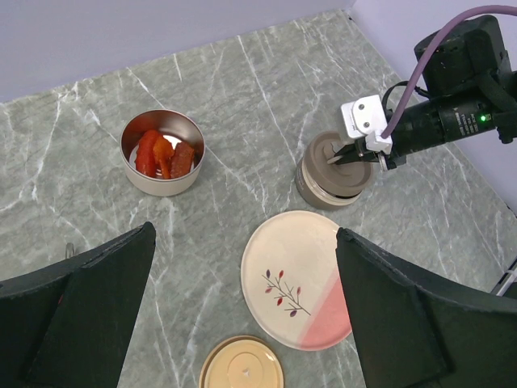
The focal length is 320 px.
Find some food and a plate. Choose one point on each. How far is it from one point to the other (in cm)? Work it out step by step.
Food: at (182, 161), depth ~ 47.4 cm
Plate: at (289, 274), depth ~ 48.2 cm
Difference across the image ~ 23.6 cm
Depth difference = 48.2 - 47.4 = 0.8 cm
Total distance = sqrt(difference across the image**2 + depth difference**2) = sqrt(23.6**2 + 0.8**2) = 23.6 cm
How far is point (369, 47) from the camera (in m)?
0.77
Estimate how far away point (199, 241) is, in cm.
46.8
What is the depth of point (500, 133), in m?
0.32
